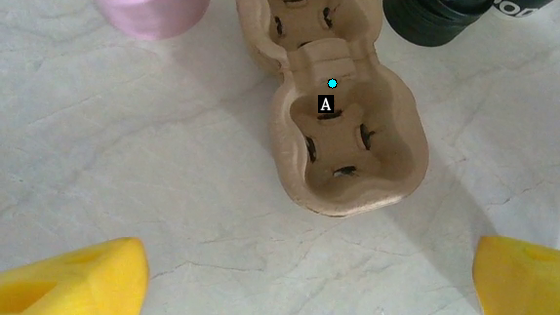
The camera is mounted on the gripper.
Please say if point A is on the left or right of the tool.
right
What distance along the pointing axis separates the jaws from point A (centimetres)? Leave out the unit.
19.6
